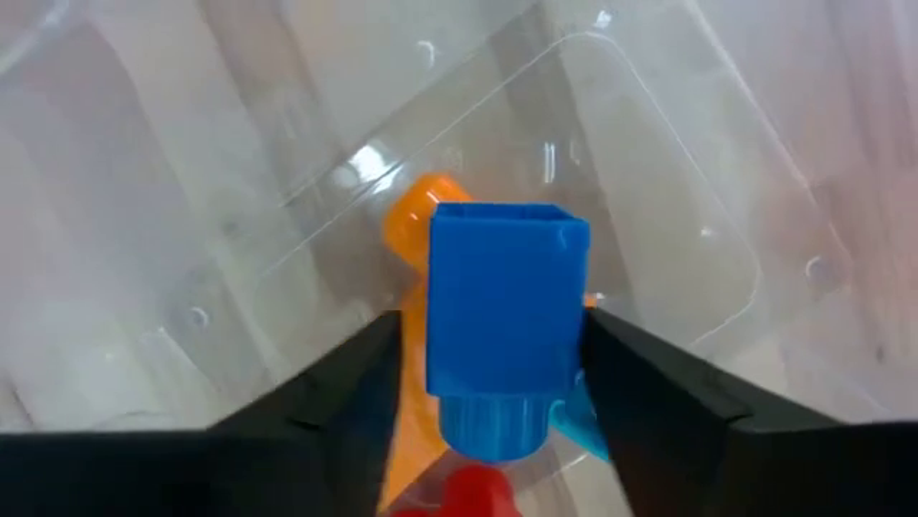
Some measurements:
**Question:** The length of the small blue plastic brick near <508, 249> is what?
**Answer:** 58 mm

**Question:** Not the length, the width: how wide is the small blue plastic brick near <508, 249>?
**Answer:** 31 mm

